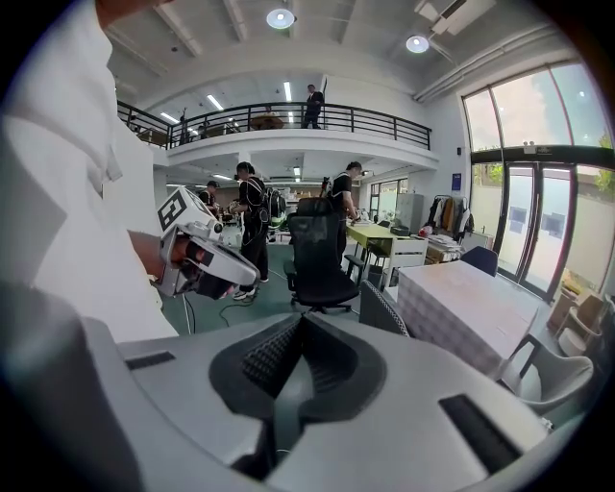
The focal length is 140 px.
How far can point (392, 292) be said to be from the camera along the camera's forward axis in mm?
1054

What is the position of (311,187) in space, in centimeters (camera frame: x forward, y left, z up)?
(415.9, -18.4, 171.4)

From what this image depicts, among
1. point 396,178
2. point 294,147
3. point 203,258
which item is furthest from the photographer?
point 396,178

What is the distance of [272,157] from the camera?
391.8cm

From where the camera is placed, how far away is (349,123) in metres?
3.03

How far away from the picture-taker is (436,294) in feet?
1.67

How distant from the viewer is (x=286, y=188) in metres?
3.49

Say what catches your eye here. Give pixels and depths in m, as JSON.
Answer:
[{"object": "chair", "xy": [384, 307], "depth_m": 0.396}]

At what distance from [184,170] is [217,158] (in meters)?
1.58

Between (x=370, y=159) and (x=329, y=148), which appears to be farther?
(x=370, y=159)

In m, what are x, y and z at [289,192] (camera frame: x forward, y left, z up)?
(3.577, 0.406, 1.346)

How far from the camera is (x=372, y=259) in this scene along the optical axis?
245.5 cm

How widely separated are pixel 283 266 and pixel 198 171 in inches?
209.65

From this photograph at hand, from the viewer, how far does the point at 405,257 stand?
1066 millimetres

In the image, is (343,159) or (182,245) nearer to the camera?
(182,245)

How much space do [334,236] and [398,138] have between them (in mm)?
3995

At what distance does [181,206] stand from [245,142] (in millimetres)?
3857

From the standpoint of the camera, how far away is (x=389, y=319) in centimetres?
36.7
